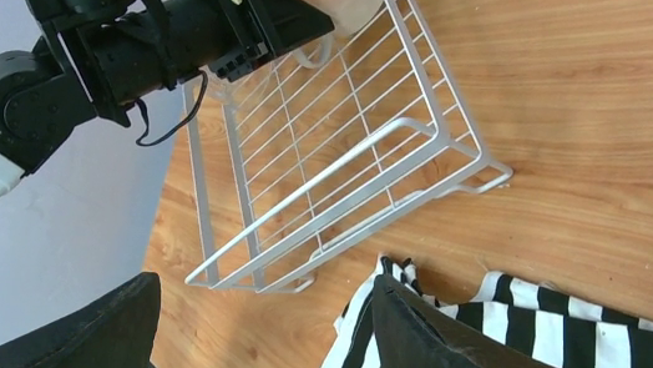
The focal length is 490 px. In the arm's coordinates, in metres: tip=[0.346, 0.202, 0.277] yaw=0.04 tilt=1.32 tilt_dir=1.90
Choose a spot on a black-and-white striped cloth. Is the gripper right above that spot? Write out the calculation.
Black-and-white striped cloth: pixel (567, 332)
Where the gripper would land: (563, 336)
Offset right in the image ≈ 0.003 m
Offset up in the image ≈ 0.002 m
Image right, in the arm's axes = (cos(yaw), sin(yaw)) = (cos(0.04), sin(0.04)) = (0.999, 0.040)
Image up, in the arm's axes = (-sin(yaw), cos(yaw)) = (-0.040, 0.999)
Move = offset right × image right + offset up × image up = 0.003 × (0.999, 0.040) + 0.002 × (-0.040, 0.999) = (0.003, 0.002) m
Target = tip + move = (0.346, 0.202) + (0.003, 0.002) = (0.349, 0.204) m
Length of the move = √(0.003² + 0.002²) = 0.004 m
Lined up (within 0.02 m)? 0.004 < 0.02, so yes
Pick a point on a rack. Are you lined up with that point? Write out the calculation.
Rack: pixel (304, 129)
Where the gripper would land: (563, 336)
Offset right in the image ≈ -0.241 m
Offset up in the image ≈ 0.253 m
Image right, in the arm's axes = (cos(yaw), sin(yaw)) = (cos(0.04), sin(0.04)) = (0.999, 0.040)
Image up, in the arm's axes = (-sin(yaw), cos(yaw)) = (-0.040, 0.999)
Move = offset right × image right + offset up × image up = -0.241 × (0.999, 0.040) + 0.253 × (-0.040, 0.999) = (-0.251, 0.243) m
Target = tip + move = (0.346, 0.202) + (-0.251, 0.243) = (0.095, 0.445) m
Length of the move = √((-0.251)² + 0.243²) = 0.349 m
Lined up (within 0.02 m)? 0.349 ≥ 0.02, so no
